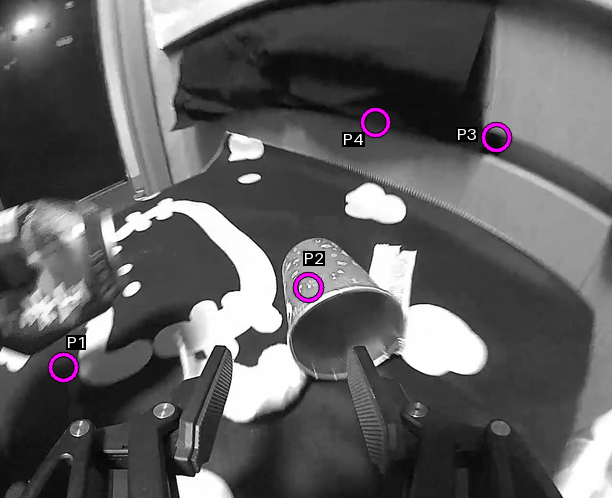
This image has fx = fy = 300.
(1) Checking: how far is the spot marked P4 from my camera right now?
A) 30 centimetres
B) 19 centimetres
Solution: A
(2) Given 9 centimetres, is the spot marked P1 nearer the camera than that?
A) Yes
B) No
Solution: B
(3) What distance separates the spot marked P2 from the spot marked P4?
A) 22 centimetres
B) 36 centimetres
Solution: A
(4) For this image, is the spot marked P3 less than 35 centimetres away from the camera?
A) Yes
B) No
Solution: A
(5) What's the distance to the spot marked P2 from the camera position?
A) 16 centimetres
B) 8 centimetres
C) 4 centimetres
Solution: A
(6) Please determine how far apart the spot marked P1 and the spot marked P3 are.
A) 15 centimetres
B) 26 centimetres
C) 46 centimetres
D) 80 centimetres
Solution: C
